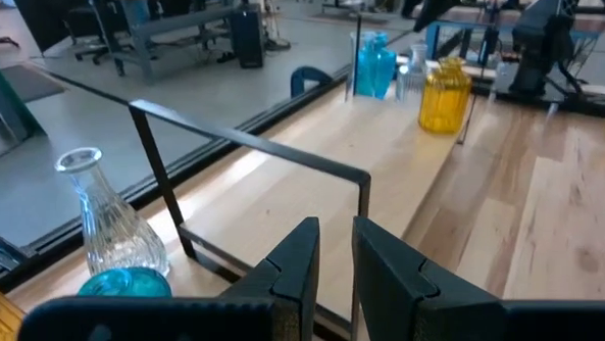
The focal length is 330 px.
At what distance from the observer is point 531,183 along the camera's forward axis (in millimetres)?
442

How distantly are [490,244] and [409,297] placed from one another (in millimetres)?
355

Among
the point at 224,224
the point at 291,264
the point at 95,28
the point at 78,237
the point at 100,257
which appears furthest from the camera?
the point at 95,28

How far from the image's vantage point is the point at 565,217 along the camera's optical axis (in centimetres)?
38.4

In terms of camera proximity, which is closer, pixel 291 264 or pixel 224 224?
pixel 291 264

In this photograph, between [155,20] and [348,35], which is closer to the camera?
[155,20]

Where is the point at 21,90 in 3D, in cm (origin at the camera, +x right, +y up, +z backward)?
(-285.5, 81.5, -339.9)

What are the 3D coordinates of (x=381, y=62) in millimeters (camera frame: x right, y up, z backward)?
(150, 205, -629)

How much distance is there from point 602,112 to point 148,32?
361.6cm

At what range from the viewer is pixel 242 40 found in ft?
11.685

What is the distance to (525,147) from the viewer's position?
51.6 centimetres

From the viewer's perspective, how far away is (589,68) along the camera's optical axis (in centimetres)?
287.6

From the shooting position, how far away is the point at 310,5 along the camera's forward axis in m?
6.210

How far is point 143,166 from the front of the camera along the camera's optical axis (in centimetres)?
213.7

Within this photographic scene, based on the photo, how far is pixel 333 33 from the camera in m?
5.020

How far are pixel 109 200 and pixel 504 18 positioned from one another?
5.602ft

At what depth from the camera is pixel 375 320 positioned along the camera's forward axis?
8.0 centimetres

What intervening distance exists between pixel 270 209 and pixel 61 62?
502.1 cm

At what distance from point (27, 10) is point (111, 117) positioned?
8.992 ft

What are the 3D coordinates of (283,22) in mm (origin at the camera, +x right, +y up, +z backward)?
(-322, 2472, -5564)

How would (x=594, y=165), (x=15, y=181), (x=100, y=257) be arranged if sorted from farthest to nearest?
(x=15, y=181) → (x=594, y=165) → (x=100, y=257)

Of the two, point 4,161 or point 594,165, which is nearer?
point 594,165

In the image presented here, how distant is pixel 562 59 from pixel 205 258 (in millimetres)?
692
